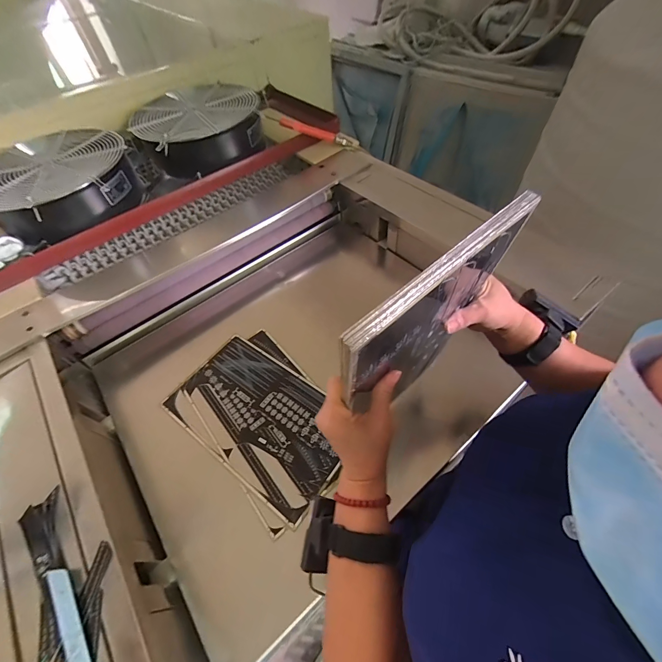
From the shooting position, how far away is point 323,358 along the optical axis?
3.905 ft

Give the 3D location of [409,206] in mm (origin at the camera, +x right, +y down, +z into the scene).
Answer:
(180, -285, 748)

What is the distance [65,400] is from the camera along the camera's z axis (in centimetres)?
51.9

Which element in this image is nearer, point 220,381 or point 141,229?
point 220,381

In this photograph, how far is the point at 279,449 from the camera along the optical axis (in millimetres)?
539

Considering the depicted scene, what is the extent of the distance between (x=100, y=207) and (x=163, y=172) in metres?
0.185

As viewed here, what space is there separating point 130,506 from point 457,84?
6.960 feet

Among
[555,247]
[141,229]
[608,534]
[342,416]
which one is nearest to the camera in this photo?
[608,534]

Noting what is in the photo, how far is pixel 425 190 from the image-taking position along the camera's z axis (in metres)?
0.761

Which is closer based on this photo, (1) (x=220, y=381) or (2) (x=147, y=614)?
(2) (x=147, y=614)

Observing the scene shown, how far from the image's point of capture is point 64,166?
2.362 ft

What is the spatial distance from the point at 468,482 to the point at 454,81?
6.720 ft

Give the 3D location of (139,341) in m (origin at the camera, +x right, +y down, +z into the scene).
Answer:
(-0.456, 0.025, 0.778)

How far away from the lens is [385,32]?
6.389 feet

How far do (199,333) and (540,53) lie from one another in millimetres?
1897

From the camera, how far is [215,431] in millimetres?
570

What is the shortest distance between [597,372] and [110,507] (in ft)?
2.093

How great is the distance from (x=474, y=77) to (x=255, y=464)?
201.1cm

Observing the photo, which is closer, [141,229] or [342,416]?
[342,416]

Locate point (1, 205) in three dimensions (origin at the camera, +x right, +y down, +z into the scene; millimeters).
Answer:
(-668, -254, 661)

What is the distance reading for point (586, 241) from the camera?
1118 mm

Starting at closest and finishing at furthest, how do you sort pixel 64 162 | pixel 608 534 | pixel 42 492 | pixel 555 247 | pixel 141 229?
1. pixel 608 534
2. pixel 42 492
3. pixel 64 162
4. pixel 141 229
5. pixel 555 247

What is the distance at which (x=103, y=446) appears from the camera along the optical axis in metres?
0.528
